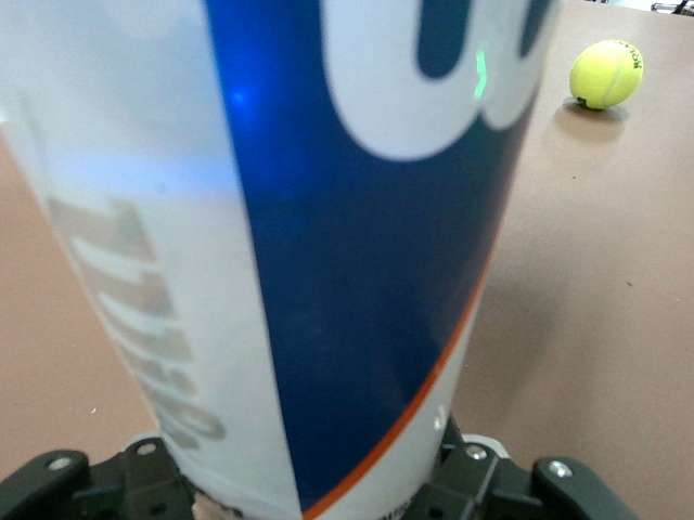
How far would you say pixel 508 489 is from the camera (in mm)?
102

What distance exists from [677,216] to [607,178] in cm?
6.2

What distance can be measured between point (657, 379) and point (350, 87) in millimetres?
245

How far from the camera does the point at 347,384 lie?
62 mm

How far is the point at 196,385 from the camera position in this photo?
0.07 metres

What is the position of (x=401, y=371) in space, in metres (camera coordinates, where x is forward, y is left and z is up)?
(0.066, -0.008, -0.017)

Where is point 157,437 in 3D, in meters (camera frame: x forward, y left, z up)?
(0.121, 0.056, -0.050)

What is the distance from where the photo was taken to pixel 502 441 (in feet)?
0.62

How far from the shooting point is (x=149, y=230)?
0.146 feet

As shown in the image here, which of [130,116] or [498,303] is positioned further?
[498,303]

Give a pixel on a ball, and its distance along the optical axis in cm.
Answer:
(605, 74), 42.4 cm

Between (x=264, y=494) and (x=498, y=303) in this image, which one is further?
(x=498, y=303)

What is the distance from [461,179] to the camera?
54mm

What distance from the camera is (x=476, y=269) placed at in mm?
79

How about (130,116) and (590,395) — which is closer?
(130,116)

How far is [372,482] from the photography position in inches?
3.36

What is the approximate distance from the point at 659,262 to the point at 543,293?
0.309 ft

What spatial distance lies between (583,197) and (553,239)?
71mm
